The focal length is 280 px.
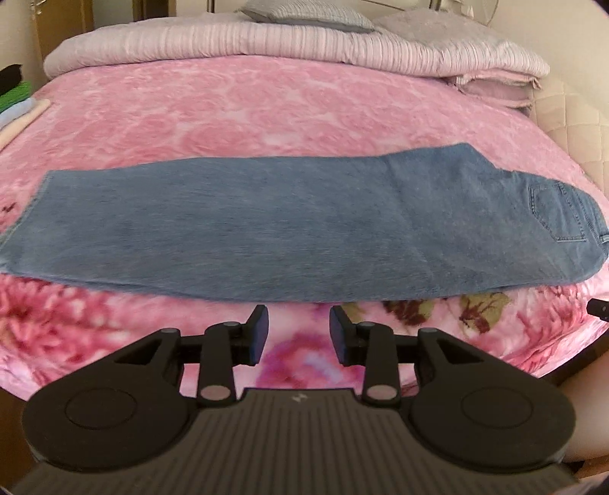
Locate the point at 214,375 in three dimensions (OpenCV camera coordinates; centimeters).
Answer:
(-2.3, 3.5, 6.8)

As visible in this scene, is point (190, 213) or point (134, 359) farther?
point (190, 213)

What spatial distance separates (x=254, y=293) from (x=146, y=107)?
481 mm

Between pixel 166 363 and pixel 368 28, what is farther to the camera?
pixel 368 28

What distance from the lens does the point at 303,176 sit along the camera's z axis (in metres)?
0.329

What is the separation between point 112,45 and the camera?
601 mm

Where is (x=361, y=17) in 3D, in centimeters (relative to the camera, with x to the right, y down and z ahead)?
(22.4, -82.3, 77.9)

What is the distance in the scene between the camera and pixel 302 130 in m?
0.442

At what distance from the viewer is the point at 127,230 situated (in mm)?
246

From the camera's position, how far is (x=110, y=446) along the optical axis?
0.037 m

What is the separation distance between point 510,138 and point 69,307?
3.317 ft

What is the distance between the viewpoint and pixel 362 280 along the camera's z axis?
25.0cm

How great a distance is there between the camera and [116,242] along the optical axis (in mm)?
235

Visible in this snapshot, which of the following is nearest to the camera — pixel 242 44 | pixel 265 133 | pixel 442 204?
pixel 442 204

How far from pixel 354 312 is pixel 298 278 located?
0.056 meters

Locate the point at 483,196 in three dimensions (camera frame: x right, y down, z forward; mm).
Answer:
(270, -71, 356)

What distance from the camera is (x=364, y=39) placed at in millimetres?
710

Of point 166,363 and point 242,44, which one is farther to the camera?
point 242,44

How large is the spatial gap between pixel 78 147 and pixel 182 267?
0.358m

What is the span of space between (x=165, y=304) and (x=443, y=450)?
22.6cm

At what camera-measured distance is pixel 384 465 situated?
3.9cm

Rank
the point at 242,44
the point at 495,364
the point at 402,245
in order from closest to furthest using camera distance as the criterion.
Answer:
the point at 495,364
the point at 402,245
the point at 242,44

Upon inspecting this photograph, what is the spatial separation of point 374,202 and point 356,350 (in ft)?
0.793
